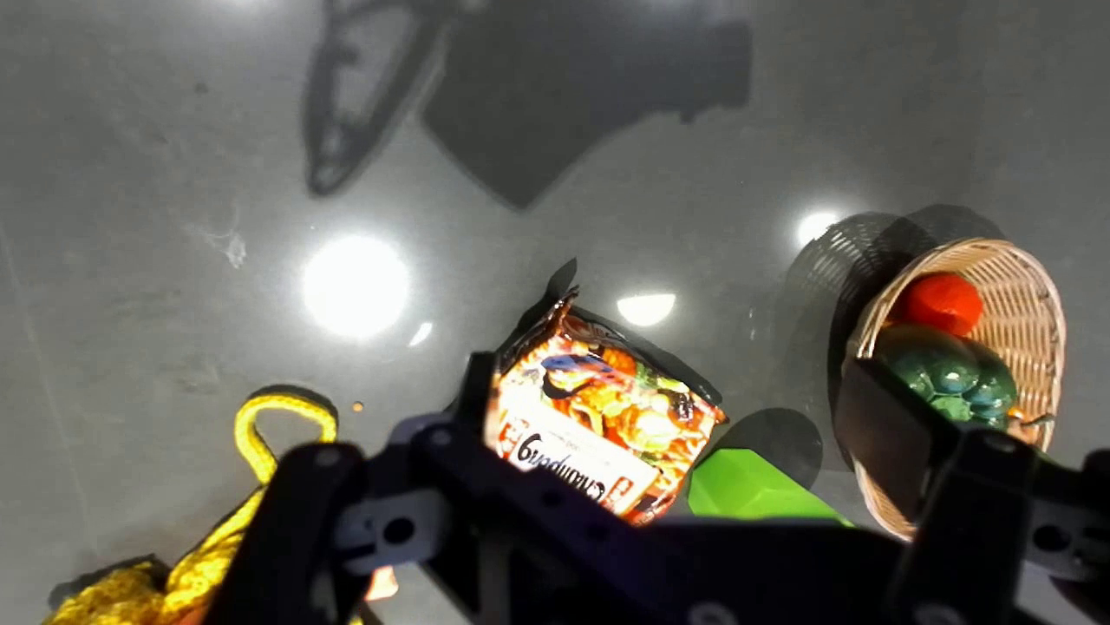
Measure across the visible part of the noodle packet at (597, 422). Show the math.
True span ≈ 15.5 cm
Opposite edges: (506, 346), (678, 489)
Apparent span = √((678 − 506)² + (489 − 346)²) = 224 px
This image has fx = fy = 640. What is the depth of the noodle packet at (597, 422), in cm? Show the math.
Depth = focal length × true span ÷ apparent span = 640 × 15.5 ÷ 224 = 44.3 cm
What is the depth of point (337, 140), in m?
0.370
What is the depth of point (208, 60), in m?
0.347
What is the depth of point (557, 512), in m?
0.088
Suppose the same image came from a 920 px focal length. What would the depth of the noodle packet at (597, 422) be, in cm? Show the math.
Depth = focal length × true span ÷ apparent span = 920 × 15.5 ÷ 224 = 63.7 cm
